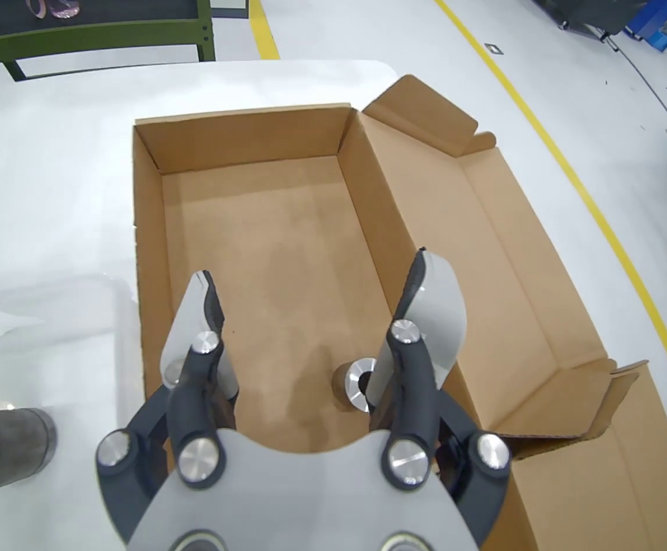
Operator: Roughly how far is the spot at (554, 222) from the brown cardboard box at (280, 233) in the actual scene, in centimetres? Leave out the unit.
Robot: 149.2
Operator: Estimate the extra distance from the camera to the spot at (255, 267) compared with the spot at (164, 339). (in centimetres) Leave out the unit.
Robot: 6.7
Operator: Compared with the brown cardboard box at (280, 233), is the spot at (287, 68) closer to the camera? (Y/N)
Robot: N
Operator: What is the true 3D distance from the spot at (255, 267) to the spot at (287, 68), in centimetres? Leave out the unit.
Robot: 30.7
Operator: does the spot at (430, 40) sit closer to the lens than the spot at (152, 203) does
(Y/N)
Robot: N
